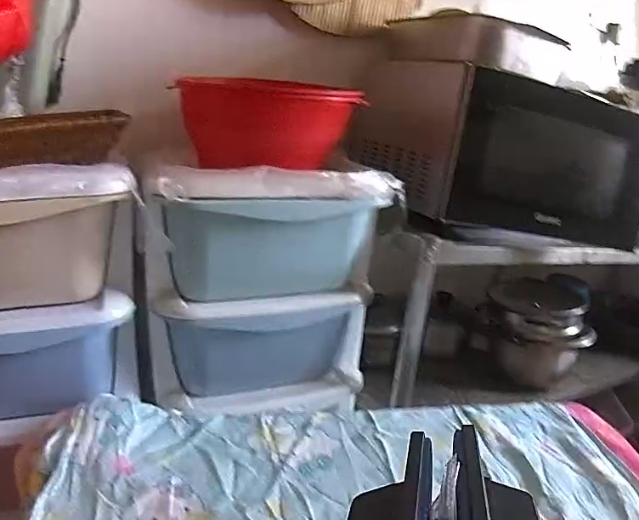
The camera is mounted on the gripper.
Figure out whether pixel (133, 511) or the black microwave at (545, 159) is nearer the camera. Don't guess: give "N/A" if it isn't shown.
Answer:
pixel (133, 511)
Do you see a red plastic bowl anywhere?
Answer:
yep
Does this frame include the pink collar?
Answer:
nope
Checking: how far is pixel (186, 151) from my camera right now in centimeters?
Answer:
about 83.8 cm
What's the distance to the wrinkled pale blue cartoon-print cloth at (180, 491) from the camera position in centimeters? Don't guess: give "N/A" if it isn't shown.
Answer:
about 51.3 cm
